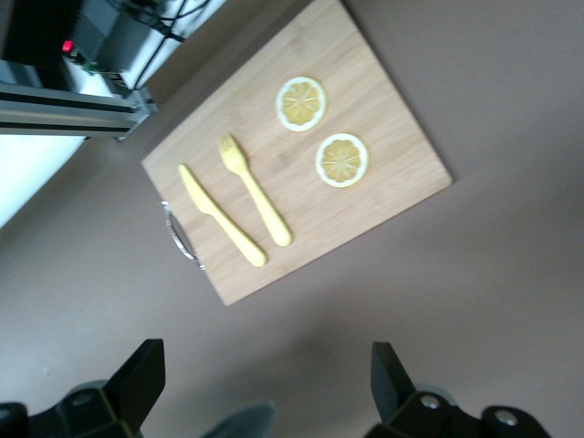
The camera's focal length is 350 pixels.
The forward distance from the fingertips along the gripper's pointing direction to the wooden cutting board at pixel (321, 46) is 244 mm.
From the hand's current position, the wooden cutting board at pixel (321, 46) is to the right.
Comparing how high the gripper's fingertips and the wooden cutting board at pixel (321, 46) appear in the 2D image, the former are lower.
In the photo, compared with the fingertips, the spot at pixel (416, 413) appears lower.
